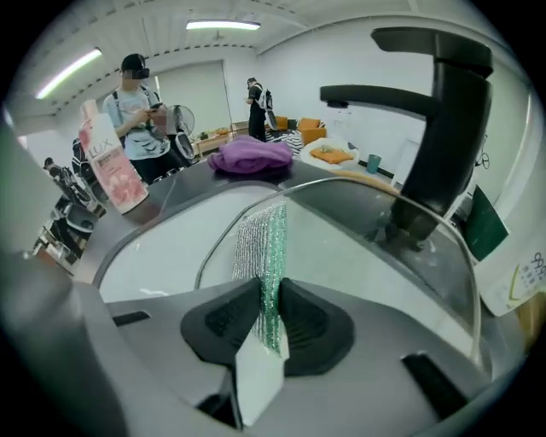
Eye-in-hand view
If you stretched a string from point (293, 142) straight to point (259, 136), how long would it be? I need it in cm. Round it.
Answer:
Around 85 cm.
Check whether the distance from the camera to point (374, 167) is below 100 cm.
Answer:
No.
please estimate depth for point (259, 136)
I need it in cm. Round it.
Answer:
Around 263 cm.
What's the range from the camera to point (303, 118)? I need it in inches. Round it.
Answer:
Around 98 in.
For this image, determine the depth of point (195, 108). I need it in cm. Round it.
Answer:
Around 252 cm.
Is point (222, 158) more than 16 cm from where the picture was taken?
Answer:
Yes.
